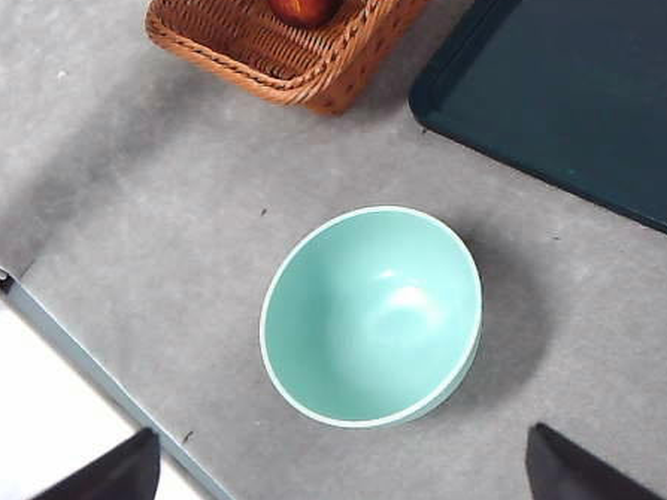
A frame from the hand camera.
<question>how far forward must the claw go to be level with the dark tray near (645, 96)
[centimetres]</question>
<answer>Estimated 29.3 cm.</answer>
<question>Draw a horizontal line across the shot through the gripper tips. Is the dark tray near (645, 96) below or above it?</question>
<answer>In the shot, the dark tray near (645, 96) is above the gripper tips.</answer>
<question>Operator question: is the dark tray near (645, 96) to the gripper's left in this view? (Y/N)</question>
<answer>N</answer>
